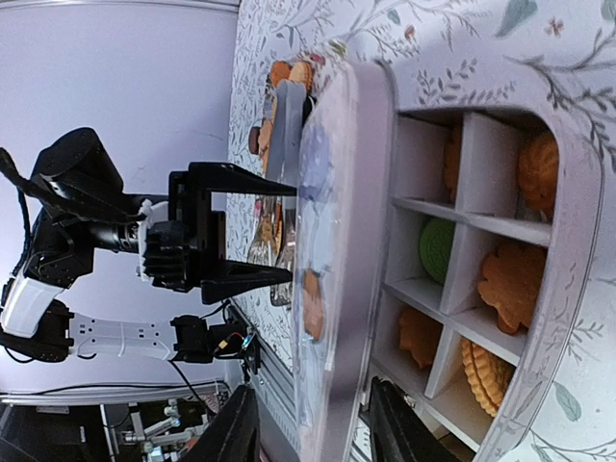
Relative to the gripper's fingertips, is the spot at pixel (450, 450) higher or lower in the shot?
Lower
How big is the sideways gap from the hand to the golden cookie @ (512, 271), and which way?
Right 9 cm
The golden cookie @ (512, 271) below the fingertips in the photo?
No
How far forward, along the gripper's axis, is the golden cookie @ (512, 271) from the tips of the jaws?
4 cm
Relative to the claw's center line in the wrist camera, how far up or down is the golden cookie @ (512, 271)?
Up 2 cm
